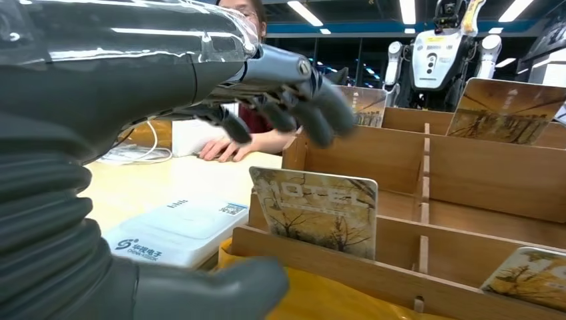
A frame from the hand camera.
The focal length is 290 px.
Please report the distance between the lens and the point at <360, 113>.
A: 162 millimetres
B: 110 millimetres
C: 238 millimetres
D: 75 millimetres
C
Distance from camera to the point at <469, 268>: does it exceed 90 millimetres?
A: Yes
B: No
A
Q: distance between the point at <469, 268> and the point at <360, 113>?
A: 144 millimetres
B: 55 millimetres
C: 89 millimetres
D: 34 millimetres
A
